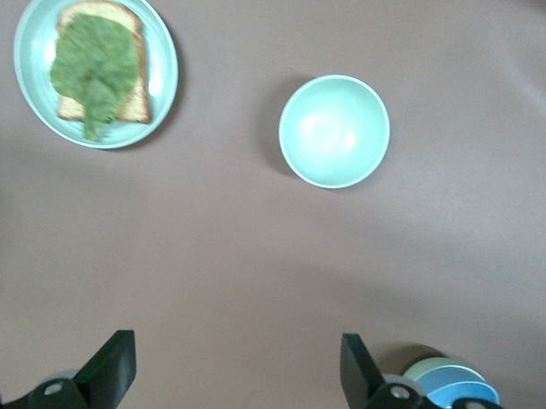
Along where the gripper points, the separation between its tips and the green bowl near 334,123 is 12.6 inches.
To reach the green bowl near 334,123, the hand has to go right.
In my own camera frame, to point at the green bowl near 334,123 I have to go up.
